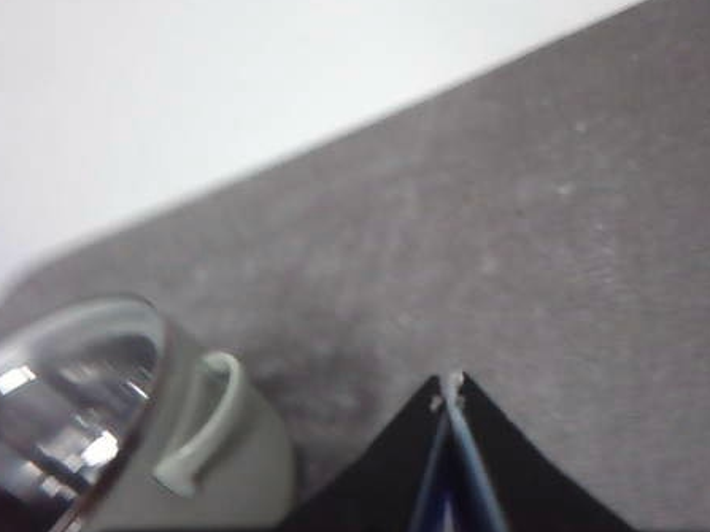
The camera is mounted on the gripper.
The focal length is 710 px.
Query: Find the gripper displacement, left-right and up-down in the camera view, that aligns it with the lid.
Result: 0.272 m to the left, 0.202 m down.
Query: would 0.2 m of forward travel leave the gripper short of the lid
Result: Yep.
